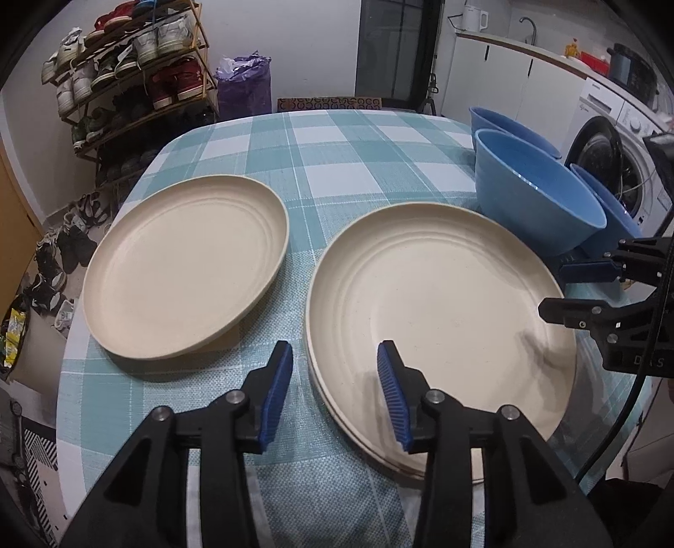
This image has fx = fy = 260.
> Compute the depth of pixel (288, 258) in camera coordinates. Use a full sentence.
In camera coordinates, pixel (288, 258) has a depth of 204 mm.
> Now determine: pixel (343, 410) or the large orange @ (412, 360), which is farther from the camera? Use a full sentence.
I can't tell, because I don't see any large orange.
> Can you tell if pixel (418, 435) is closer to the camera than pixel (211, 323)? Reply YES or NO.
YES.
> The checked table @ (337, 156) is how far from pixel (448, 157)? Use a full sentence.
The distance separating pixel (448, 157) and the checked table @ (337, 156) is roughly 180 mm.
